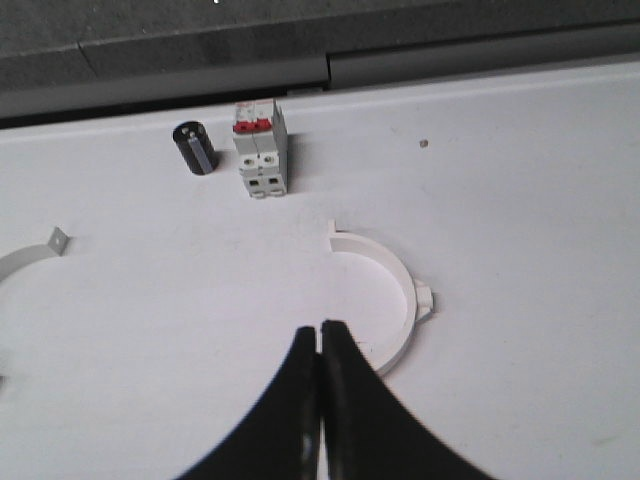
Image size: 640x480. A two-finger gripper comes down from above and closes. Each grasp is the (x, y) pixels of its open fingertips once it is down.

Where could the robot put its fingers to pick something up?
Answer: [[379, 282], [422, 267]]

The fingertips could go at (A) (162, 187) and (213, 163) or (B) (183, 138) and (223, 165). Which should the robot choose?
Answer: B

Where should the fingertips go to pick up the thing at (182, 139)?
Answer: [[173, 165], [223, 144]]

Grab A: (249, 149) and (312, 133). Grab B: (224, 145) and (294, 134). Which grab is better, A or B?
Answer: B

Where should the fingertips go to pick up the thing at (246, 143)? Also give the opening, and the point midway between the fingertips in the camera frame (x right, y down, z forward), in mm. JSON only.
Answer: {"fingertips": [[227, 146], [291, 139]], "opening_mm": 57, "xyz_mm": [-51, -76, 435]}

